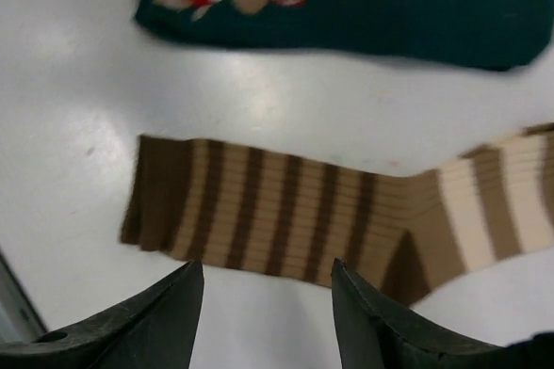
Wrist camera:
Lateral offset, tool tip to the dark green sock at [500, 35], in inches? Right: 5.8 inches
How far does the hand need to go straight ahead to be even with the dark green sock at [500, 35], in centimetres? ~16.6 centimetres
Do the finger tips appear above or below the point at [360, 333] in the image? Above
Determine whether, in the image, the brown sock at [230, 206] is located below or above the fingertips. Above
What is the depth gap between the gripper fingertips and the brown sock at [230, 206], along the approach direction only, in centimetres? ~7.5 centimetres
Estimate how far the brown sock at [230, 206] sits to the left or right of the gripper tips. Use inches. Left: 1.0 inches
